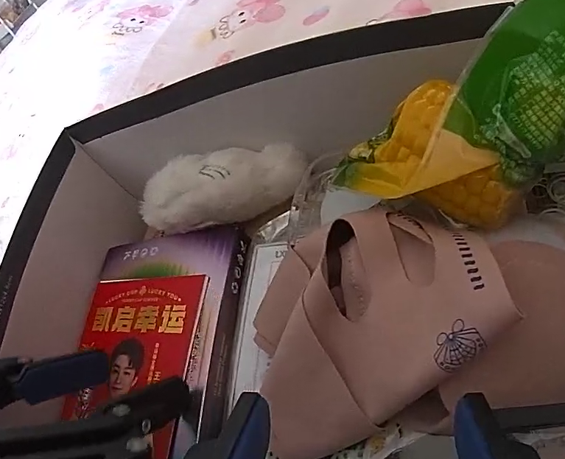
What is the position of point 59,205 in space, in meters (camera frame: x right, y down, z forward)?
(-0.135, -0.017, 0.251)

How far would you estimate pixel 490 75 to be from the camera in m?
0.123

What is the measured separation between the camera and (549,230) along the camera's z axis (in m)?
0.146

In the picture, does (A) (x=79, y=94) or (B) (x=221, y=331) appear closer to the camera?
(B) (x=221, y=331)

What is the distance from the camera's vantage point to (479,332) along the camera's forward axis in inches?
4.81

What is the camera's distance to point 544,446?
117 mm

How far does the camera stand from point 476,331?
0.123 m

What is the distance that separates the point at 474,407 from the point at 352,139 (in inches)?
6.19

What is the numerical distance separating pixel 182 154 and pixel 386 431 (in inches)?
7.24

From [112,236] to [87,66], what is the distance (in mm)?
358

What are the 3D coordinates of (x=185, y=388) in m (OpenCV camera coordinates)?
(-0.045, 0.069, 0.190)

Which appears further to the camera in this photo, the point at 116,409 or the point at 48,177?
the point at 48,177

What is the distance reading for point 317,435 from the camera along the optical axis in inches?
6.05

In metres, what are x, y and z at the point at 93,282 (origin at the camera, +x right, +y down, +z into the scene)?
(-0.121, 0.030, 0.269)

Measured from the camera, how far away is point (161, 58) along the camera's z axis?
1.529ft

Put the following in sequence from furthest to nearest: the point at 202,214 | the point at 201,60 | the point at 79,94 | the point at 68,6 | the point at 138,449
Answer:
the point at 68,6 → the point at 79,94 → the point at 201,60 → the point at 202,214 → the point at 138,449

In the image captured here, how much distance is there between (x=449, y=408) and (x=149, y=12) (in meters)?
0.612

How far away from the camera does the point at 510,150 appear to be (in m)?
0.129

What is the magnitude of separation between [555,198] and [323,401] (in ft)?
0.435

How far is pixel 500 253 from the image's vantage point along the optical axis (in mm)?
139

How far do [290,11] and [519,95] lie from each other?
14.12 inches

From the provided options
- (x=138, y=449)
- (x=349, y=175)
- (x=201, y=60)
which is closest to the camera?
(x=138, y=449)

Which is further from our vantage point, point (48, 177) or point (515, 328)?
point (48, 177)
